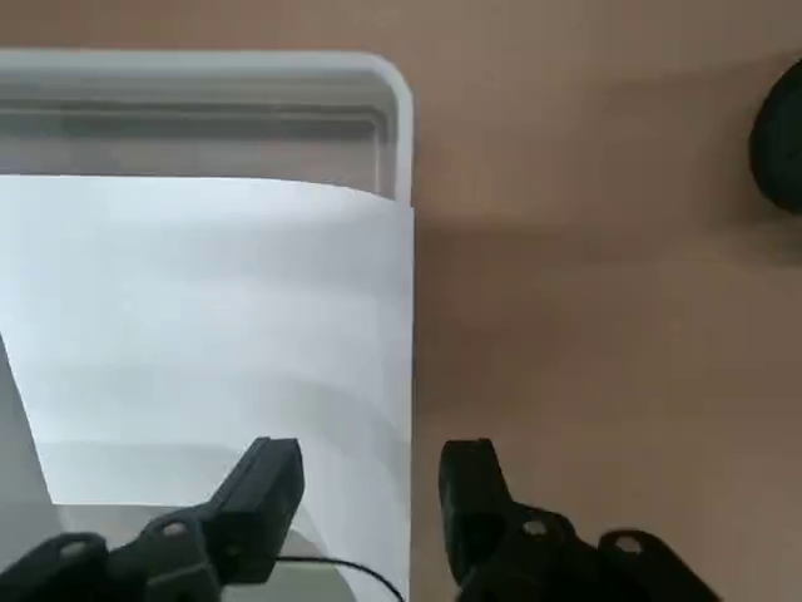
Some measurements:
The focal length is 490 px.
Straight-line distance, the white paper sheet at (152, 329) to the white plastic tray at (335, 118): 15.5 centimeters.
